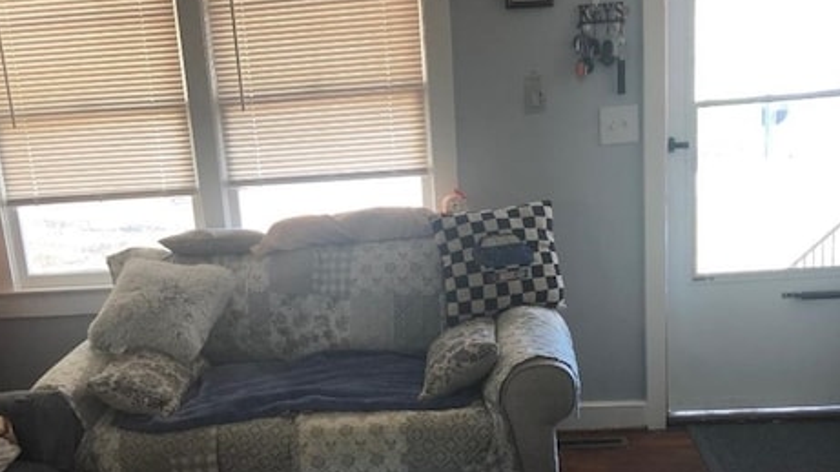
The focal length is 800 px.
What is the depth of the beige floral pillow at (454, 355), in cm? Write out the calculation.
Edges: (492, 320), (422, 401)
Real size ≈ 29.9 cm
Size in pixels = √((492 - 422)² + (401 - 320)²) = 107 px
Depth = focal length · real size / size in pixels = 800 · 29.9 / 107 = 223.6 cm
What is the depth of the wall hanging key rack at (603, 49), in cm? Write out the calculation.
Edges: (619, 0), (617, 94)
Real size ≈ 33.5 cm
Size in pixels = √((619 - 617)² + (94 - 0)²) = 94 px
Depth = focal length · real size / size in pixels = 800 · 33.5 / 94 = 285.1 cm
